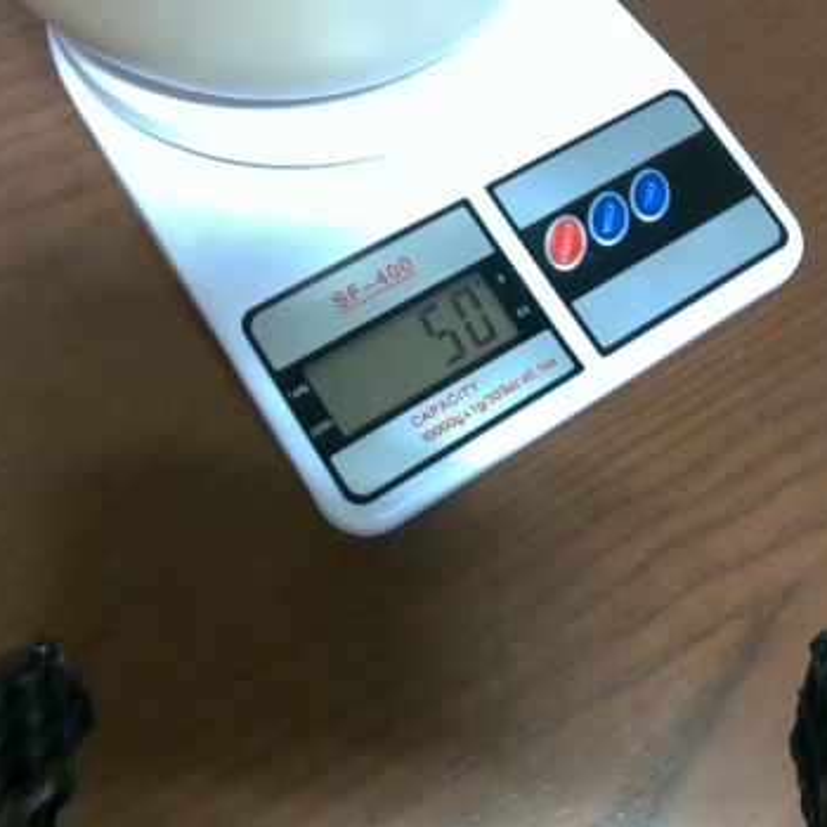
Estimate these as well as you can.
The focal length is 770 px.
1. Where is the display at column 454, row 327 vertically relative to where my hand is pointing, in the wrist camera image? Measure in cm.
up 1.0
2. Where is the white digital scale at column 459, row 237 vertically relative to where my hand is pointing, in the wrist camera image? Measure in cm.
up 2.9
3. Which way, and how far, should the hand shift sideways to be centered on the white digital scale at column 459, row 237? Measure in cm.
right 0.4
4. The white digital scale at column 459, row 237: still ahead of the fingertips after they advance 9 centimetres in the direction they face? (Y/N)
Y
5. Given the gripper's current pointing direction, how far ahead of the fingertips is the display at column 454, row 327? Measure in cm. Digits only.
11.2
